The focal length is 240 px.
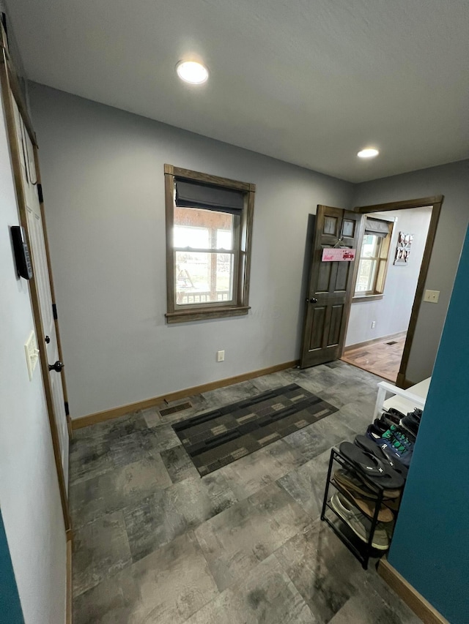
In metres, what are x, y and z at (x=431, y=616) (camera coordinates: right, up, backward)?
(0.81, -1.25, -1.00)

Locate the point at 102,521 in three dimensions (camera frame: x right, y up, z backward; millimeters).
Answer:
(-736, -1167, -1362)

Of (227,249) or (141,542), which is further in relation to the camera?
(227,249)

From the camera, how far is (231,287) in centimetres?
275

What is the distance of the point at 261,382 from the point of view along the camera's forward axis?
2.95 m

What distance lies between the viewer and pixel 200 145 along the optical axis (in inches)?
84.9

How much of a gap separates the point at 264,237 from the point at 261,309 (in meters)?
0.81

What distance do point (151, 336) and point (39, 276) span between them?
1.10 m

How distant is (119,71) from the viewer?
142 centimetres

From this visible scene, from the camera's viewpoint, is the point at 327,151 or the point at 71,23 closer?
the point at 71,23

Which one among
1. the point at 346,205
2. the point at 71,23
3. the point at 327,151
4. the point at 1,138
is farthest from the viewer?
the point at 346,205

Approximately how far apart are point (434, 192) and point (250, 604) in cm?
362

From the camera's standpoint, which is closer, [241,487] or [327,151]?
[241,487]

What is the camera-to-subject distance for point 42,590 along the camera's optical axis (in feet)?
2.25

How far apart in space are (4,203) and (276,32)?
138cm

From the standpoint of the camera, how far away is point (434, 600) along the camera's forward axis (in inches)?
39.5

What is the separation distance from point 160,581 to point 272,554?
54 cm

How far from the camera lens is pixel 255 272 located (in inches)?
107

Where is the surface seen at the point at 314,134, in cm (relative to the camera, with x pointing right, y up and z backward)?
(66, 148, -203)

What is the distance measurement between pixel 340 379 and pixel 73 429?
9.45 feet

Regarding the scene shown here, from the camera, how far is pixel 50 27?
3.75 ft

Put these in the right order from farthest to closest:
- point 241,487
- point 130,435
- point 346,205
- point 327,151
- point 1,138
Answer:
point 346,205 > point 327,151 > point 130,435 > point 241,487 > point 1,138

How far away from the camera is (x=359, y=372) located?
3301mm
